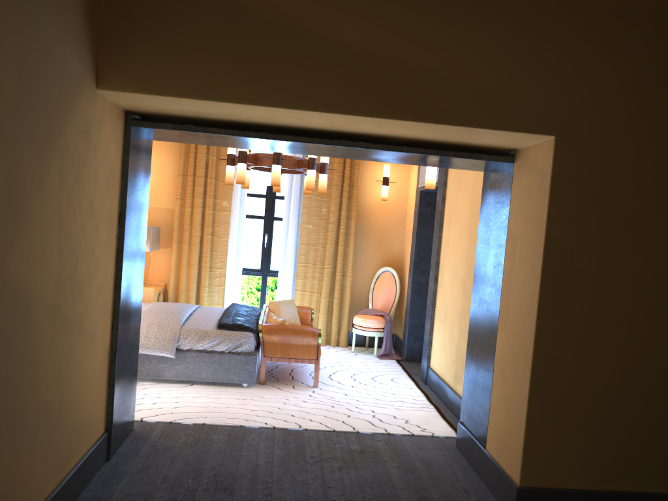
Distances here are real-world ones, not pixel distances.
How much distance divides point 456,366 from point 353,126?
9.16ft

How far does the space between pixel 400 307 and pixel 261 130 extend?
4.61 m

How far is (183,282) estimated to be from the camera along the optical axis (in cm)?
761

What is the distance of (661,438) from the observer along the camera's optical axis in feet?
11.1

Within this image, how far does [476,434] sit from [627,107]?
7.63 ft

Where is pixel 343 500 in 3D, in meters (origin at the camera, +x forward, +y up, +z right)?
(3.41, -1.40, 0.06)

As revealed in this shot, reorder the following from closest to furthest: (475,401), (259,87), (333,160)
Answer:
(259,87)
(475,401)
(333,160)

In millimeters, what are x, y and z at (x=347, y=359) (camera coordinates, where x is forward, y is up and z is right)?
(7114, -1194, 164)

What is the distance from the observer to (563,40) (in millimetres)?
3193

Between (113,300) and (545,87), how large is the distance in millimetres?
2845

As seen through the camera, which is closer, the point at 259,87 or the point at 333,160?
the point at 259,87

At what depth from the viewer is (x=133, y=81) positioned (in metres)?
3.01

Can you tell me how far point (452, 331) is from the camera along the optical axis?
5557 millimetres

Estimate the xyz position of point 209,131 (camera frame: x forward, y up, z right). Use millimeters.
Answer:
(3598, 816, -773)

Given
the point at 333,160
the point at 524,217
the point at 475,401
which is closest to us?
the point at 524,217

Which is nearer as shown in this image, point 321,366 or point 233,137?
point 233,137

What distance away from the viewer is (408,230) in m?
7.86

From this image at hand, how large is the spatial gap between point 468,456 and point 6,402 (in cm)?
306

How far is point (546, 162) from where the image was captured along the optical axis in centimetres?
330

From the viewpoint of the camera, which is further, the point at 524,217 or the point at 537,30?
the point at 524,217

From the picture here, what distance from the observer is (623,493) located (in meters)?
3.37

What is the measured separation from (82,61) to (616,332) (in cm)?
319

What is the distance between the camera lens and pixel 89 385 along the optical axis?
10.7 feet
